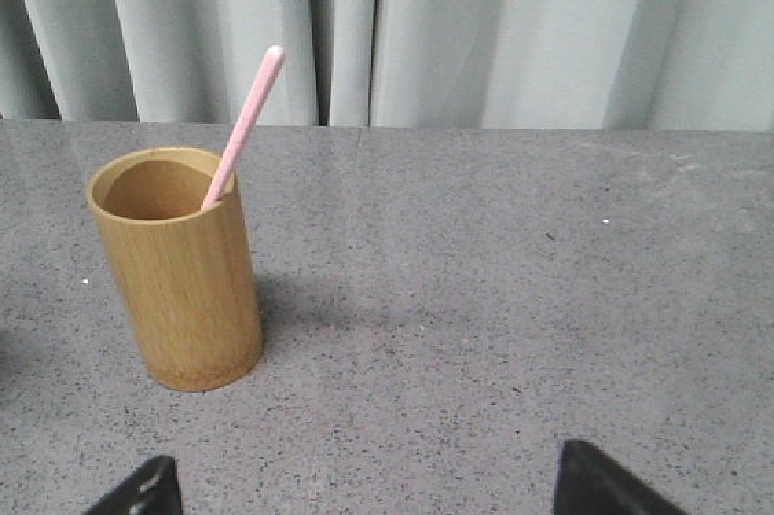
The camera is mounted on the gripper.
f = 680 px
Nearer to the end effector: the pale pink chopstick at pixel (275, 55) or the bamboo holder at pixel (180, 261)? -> the pale pink chopstick
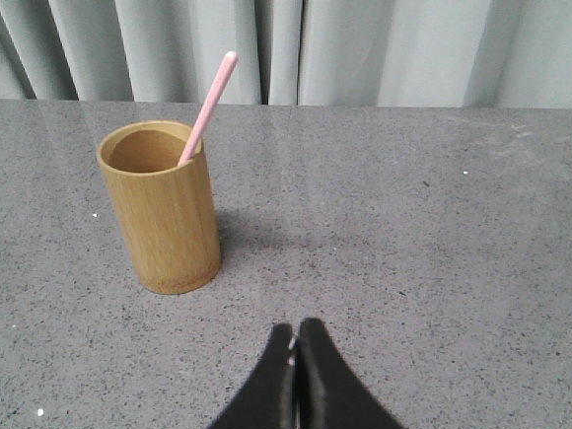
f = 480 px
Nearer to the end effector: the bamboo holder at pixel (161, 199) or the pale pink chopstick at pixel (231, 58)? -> the pale pink chopstick
